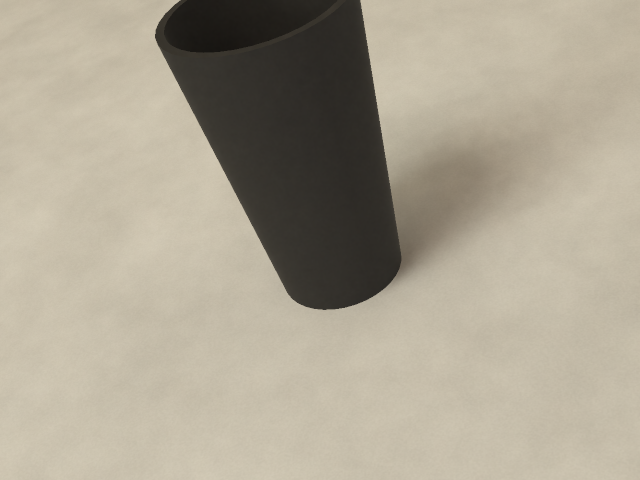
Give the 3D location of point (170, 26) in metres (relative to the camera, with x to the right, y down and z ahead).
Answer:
(-0.049, -0.069, 0.311)

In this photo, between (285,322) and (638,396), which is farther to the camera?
(285,322)

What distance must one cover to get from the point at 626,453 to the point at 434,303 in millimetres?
91

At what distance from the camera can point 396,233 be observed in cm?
35.2

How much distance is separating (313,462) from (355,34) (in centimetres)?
13.3

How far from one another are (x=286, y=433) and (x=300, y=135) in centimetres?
9.6

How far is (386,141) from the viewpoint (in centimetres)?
42.8

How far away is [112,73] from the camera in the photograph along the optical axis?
56.7 cm

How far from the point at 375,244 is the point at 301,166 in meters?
0.048

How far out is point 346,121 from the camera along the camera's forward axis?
0.302m

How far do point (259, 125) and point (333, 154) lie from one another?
2.7 centimetres

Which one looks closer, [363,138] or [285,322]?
[363,138]

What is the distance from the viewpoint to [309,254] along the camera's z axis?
33.1 centimetres

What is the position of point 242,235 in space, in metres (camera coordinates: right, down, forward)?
(-0.032, -0.002, 0.401)

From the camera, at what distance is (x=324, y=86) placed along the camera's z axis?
0.951 feet

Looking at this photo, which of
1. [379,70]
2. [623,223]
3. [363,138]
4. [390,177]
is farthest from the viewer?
[379,70]

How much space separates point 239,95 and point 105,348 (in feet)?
0.429

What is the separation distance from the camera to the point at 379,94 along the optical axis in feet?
1.519

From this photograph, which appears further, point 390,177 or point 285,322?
point 390,177

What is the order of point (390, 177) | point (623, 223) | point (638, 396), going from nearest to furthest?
point (638, 396), point (623, 223), point (390, 177)

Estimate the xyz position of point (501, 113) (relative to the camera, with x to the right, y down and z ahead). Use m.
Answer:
(0.080, -0.056, 0.421)

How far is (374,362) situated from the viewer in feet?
1.059

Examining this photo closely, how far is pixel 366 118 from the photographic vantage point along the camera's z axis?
0.310 metres
